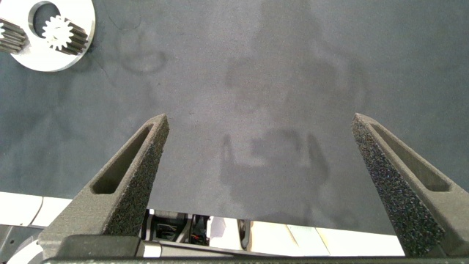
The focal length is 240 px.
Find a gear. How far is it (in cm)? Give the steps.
Position in the image: (66, 36)
Edges: (57, 51), (71, 22)
Span in the image = sqrt((71 - 57)^2 + (51 - 22)^2) = 32 px
Physical span: about 4.2 cm
Depth = focal length * physical span / span in the image = 240 * 4.2 / 32 = 31.5 cm
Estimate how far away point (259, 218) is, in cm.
30.2
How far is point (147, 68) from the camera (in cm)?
31.3
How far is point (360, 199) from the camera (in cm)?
28.8
